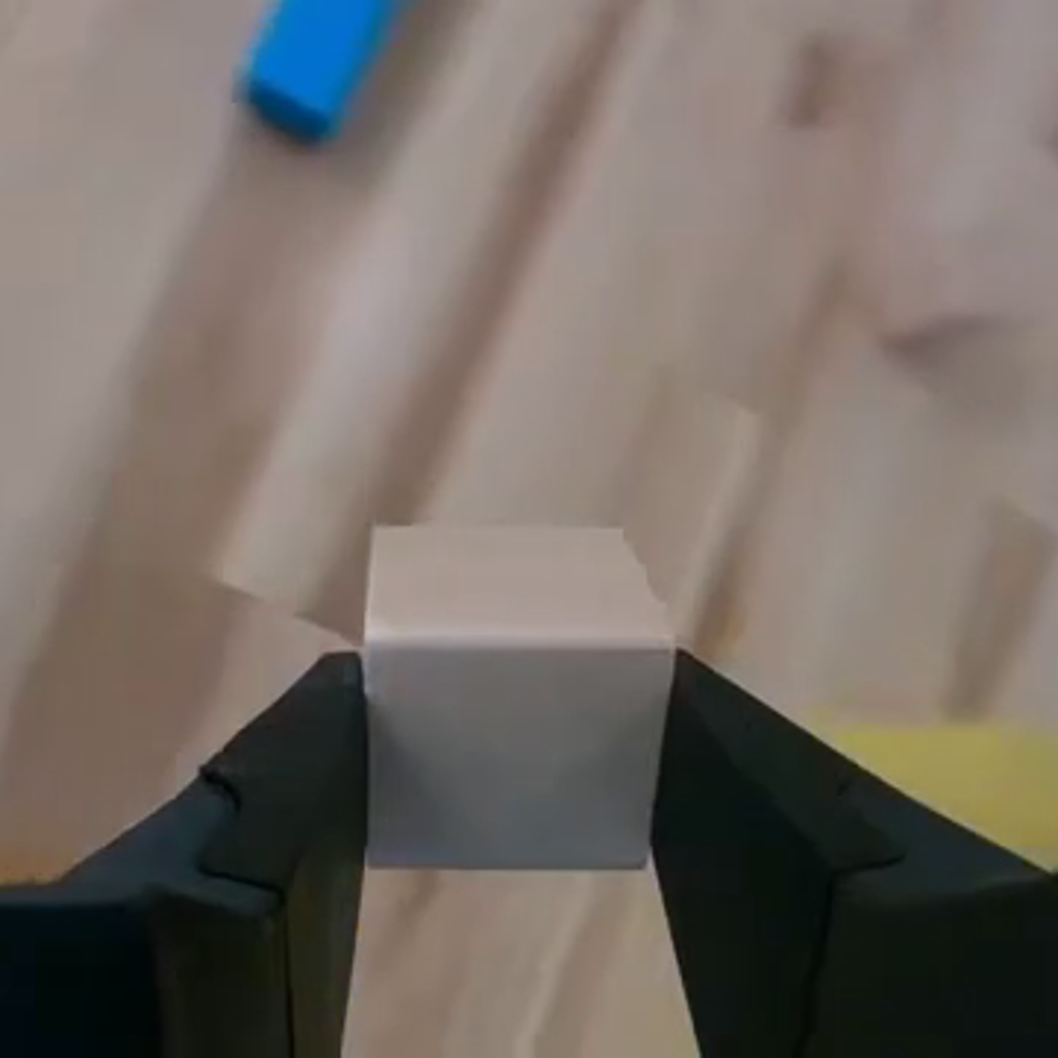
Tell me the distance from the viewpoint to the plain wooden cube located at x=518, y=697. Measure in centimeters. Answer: 9.5cm
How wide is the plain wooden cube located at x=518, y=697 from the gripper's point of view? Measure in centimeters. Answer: 3.0cm
